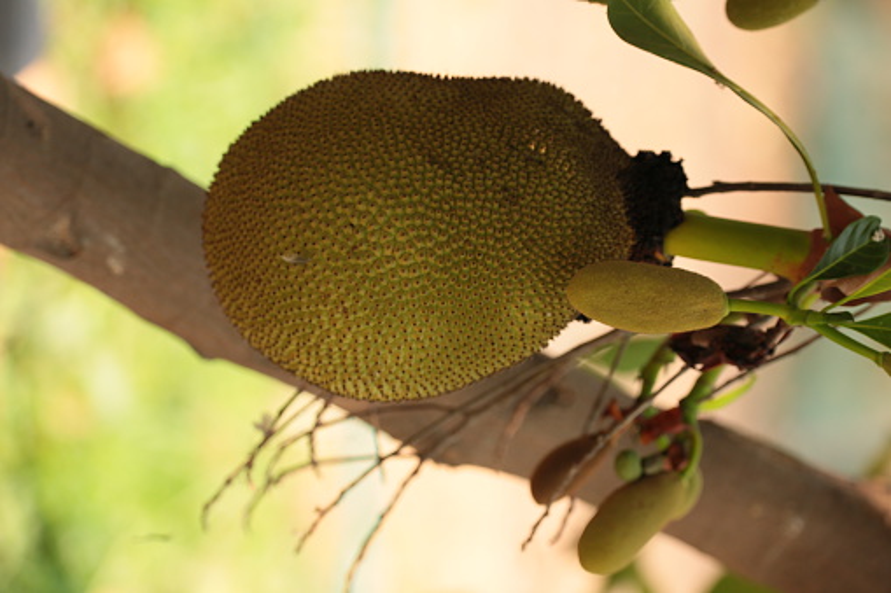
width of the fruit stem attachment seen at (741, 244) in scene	2.8 centimeters
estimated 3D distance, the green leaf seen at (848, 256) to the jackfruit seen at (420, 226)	25.5 centimeters
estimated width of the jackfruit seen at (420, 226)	19.9 centimeters
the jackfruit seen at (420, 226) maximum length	29.8 centimeters
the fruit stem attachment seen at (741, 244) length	9.4 centimeters
